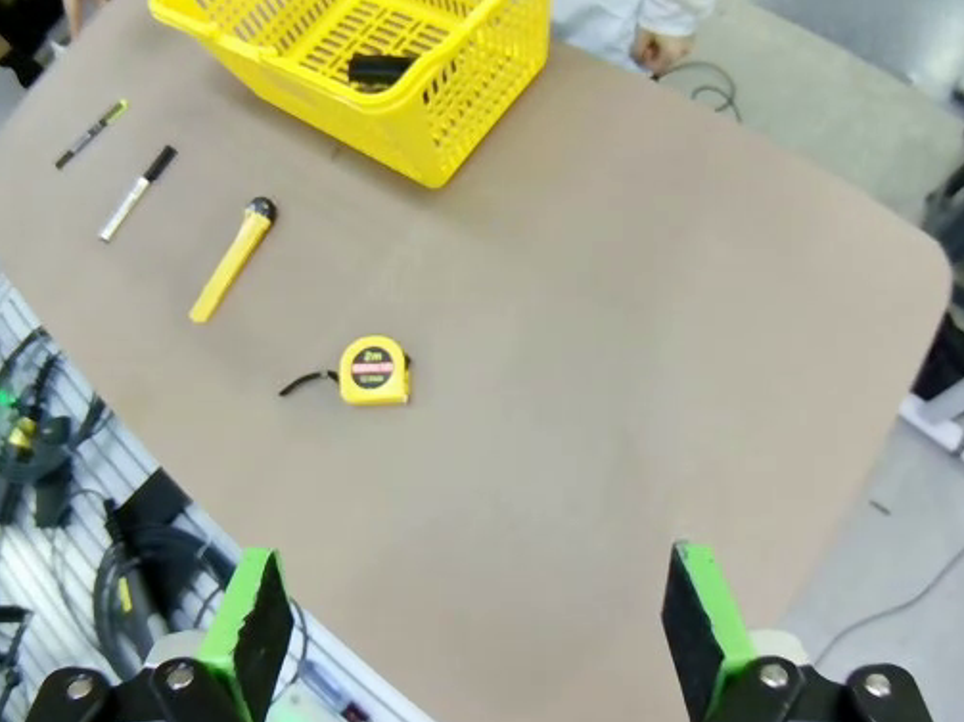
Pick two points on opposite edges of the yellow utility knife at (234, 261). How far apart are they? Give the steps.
Actual size ~ 14.1 cm
Edge pixels: (201, 323), (268, 200)
Apparent size = sqrt((268 - 201)**2 + (323 - 200)**2) = 140 px
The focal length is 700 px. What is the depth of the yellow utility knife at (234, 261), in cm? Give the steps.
Depth = focal length * actual size / apparent size = 700 * 14.1 / 140 = 70.5 cm
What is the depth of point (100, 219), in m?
0.75
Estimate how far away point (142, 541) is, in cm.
74.4
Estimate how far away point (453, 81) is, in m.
0.54
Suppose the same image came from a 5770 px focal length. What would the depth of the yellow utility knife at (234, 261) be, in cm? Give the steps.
Depth = focal length * actual size / apparent size = 5770 * 14.1 / 140 = 581.1 cm
